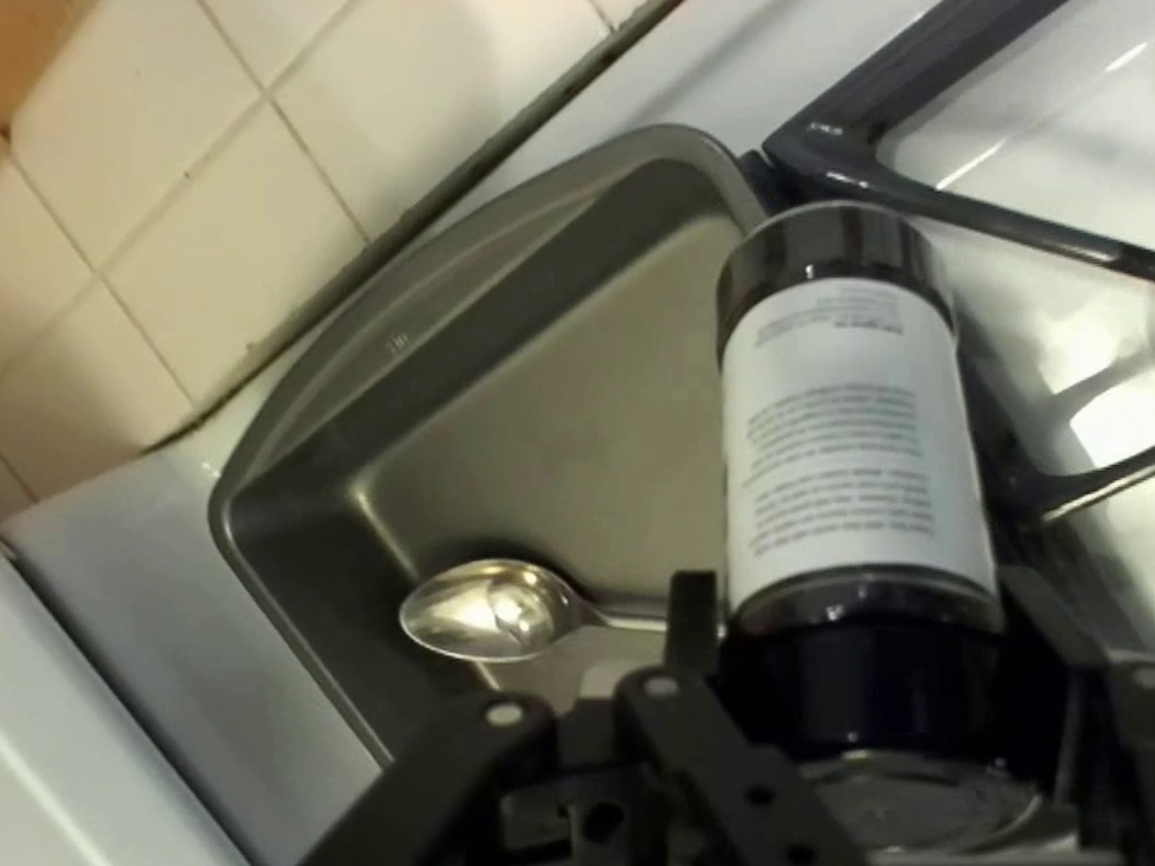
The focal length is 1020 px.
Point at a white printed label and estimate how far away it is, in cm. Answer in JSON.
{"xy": [853, 480], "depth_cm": 15.0}
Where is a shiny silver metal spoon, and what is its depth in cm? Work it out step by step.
Location: (494, 608)
Edge pixels: (532, 564), (532, 657)
Apparent span = 657 - 564 = 93 px
True span: about 3.3 cm
Distance from the camera = focal length * true span / apparent span = 1020 * 3.3 / 93 = 36.2 cm
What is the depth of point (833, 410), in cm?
15.9
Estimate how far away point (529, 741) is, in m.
0.112
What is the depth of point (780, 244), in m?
0.186
